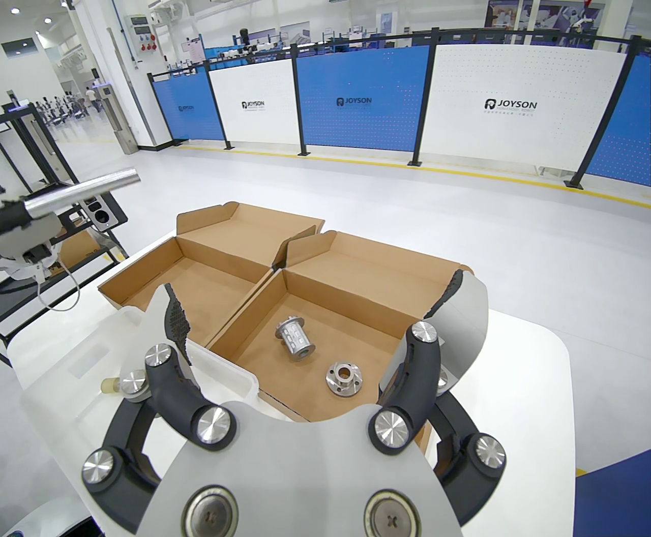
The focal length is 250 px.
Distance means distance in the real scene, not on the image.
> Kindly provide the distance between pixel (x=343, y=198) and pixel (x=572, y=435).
2.16 metres.
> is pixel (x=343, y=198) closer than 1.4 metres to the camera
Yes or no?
No.
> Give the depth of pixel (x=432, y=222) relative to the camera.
1.94 metres.
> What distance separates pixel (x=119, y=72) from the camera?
2.52 metres.
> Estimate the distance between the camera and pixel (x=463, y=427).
0.07 metres.
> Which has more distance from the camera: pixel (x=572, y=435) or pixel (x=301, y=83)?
Pixel (x=301, y=83).
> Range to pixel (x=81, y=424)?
0.36 metres.
